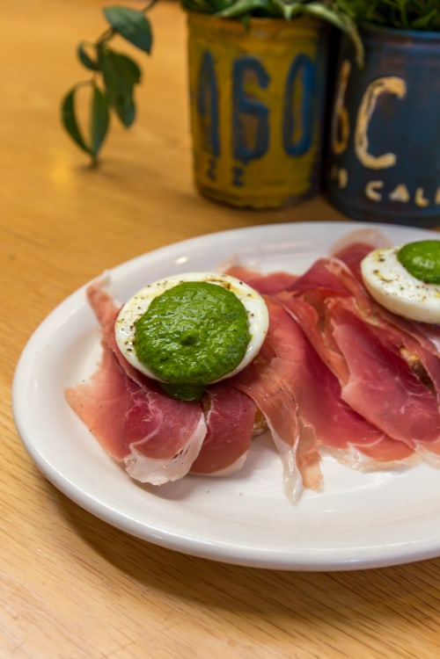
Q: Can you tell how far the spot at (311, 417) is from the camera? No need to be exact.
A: About 37 cm.
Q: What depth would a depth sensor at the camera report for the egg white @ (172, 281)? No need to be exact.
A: About 39 cm.
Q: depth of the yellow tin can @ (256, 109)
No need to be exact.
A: About 50 cm.
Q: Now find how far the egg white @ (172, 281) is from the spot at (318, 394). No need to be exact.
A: About 7 cm.
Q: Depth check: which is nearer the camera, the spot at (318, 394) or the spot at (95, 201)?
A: The spot at (318, 394).
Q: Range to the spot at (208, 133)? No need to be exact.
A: About 52 cm.
